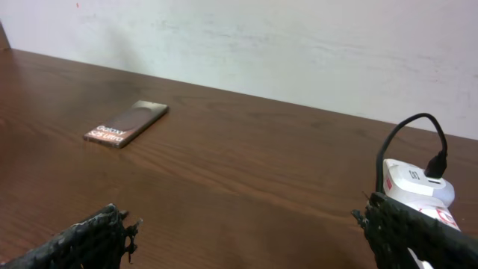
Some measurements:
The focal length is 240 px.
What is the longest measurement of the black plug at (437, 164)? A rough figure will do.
approx. 3 cm
